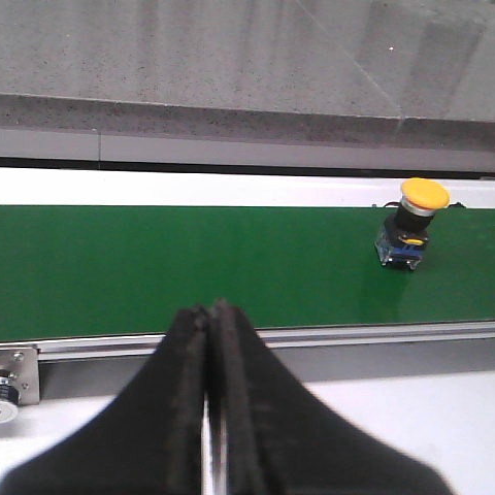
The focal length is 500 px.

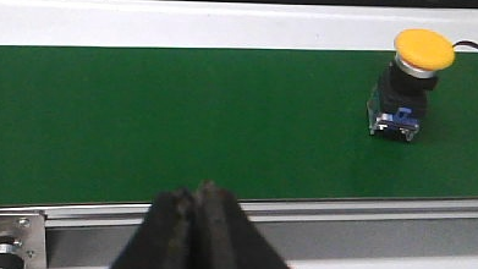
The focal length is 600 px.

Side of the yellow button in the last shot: right.
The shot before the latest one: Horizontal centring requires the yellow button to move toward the left.
